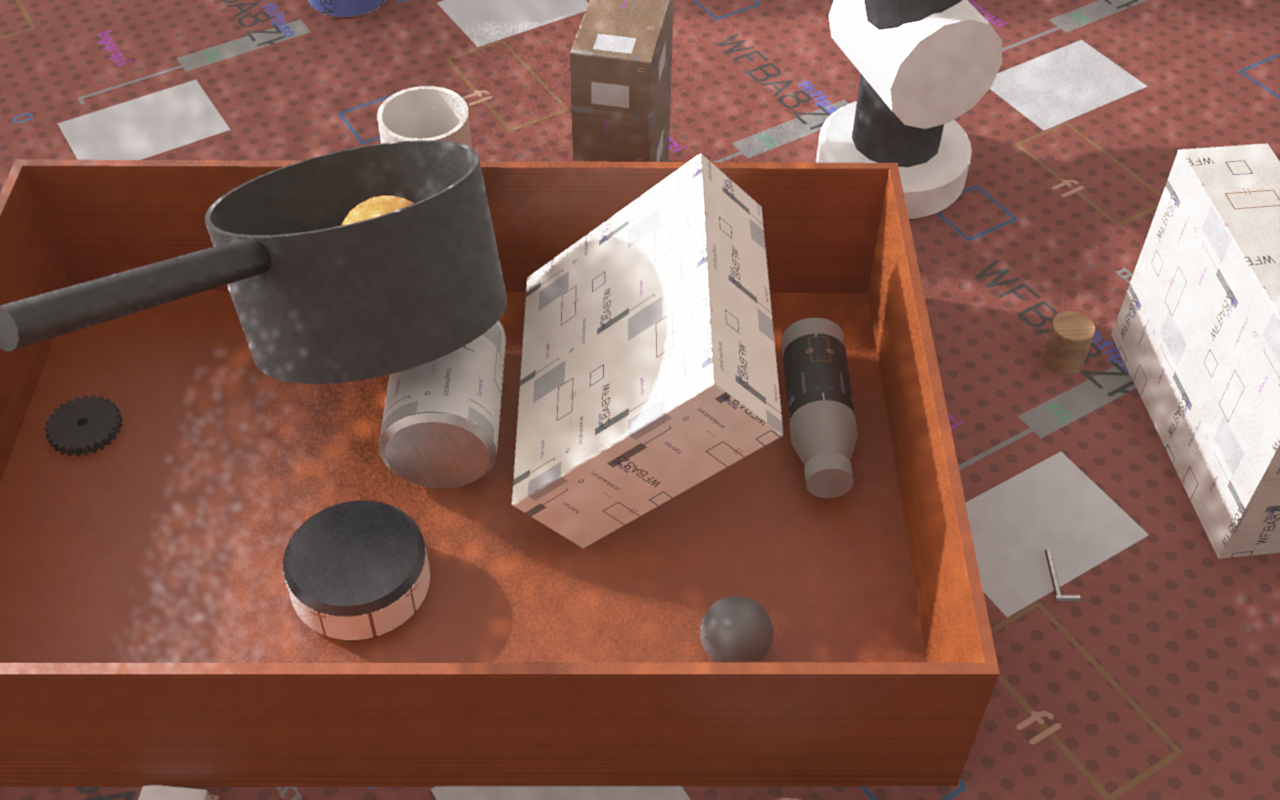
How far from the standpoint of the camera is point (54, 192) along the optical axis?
0.982 meters

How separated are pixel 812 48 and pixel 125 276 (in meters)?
0.725

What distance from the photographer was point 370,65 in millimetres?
1247

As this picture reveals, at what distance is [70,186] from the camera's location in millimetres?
978

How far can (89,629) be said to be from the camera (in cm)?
85.7

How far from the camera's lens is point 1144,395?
0.988 m

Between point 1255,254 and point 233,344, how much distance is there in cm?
67.8

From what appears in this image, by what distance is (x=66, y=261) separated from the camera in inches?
40.53

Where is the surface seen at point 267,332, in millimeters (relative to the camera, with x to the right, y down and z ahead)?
(-221, -40, 848)

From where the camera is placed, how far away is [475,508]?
920 millimetres

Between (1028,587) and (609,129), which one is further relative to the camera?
(609,129)

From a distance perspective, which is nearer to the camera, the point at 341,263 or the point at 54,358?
the point at 341,263

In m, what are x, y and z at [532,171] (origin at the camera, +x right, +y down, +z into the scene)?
(-0.073, -0.156, 0.970)

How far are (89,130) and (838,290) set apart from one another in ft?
2.076

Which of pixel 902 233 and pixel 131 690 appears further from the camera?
pixel 902 233

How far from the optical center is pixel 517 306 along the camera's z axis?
104.5 cm

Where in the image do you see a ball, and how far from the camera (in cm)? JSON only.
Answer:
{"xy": [736, 631], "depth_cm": 81.4}

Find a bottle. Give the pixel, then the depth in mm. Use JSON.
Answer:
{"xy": [820, 404], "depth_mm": 926}

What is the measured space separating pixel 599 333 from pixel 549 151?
323 millimetres
